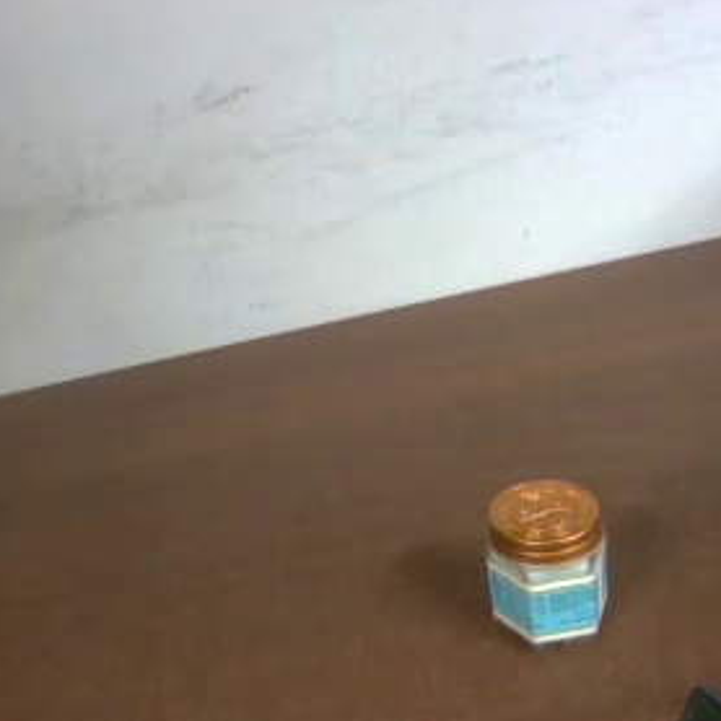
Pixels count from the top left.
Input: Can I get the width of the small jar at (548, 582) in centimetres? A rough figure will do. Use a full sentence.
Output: The estimated width of the small jar at (548, 582) is 4 cm.
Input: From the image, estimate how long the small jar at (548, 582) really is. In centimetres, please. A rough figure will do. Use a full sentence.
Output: The longest side of the small jar at (548, 582) is approximately 6 cm.
